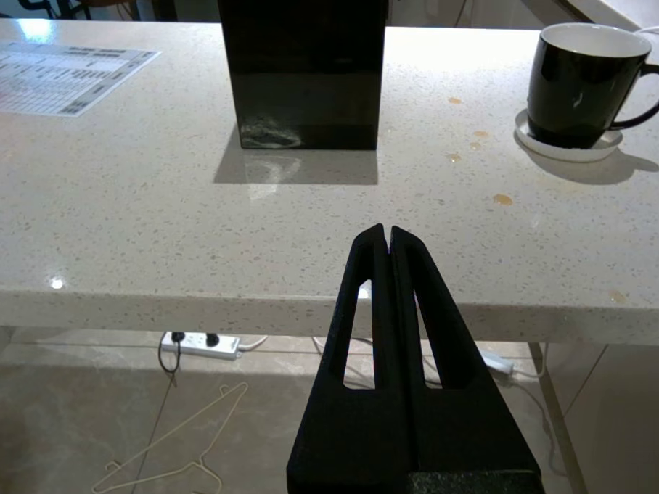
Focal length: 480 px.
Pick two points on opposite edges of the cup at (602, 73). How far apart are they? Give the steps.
Actual size ≈ 10.8 cm
Opposite edges: (592, 145), (609, 27)
Size in the image = √((609 − 592)² + (145 − 27)²) = 119 px
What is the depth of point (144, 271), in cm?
33.8
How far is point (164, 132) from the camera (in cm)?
49.3
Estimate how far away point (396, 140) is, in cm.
48.5
